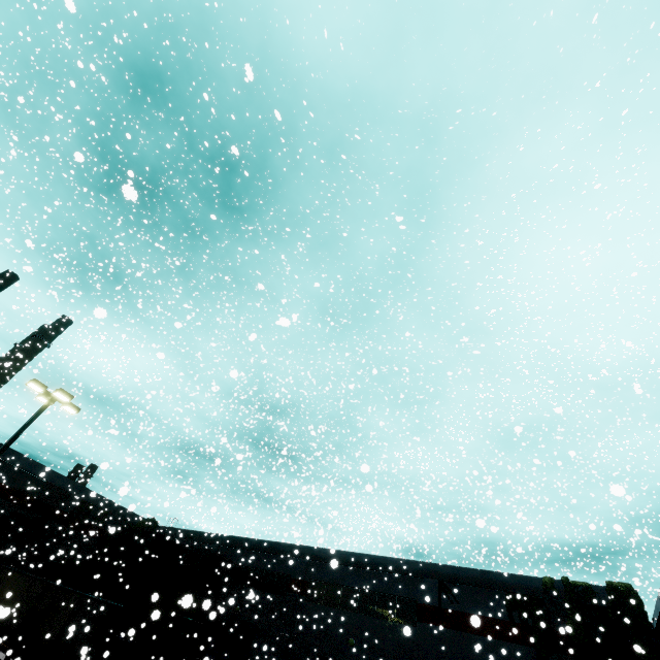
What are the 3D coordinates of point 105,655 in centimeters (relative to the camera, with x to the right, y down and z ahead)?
(-774, 1122, 1138)

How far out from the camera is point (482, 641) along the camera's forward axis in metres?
20.1

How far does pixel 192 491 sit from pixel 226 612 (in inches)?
1024

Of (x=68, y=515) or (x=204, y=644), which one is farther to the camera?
(x=68, y=515)

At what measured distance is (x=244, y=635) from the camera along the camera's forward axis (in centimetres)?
2688

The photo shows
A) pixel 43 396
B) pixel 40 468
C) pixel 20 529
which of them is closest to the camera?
pixel 43 396

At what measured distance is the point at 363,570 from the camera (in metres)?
25.9

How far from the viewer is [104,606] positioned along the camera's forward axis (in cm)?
1791

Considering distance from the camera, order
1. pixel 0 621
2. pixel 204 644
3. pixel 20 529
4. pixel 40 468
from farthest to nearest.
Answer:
pixel 40 468
pixel 20 529
pixel 204 644
pixel 0 621

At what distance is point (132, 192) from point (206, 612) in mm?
28014

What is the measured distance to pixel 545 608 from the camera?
19.8 metres

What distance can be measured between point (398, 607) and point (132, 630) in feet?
66.9

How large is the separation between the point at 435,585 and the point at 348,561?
7.07 metres

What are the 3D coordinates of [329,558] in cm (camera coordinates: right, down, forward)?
(-4, 1909, 2758)

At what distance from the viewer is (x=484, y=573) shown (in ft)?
72.7

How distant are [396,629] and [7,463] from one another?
3525 cm

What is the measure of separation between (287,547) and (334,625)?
745cm

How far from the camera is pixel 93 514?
1352 inches

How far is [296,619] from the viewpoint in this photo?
25.7 metres

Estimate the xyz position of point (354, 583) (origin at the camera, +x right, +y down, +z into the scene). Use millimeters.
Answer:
(1880, 19635, 25594)

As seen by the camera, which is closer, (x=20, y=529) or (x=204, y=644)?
(x=204, y=644)

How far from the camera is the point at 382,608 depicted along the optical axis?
2370 cm
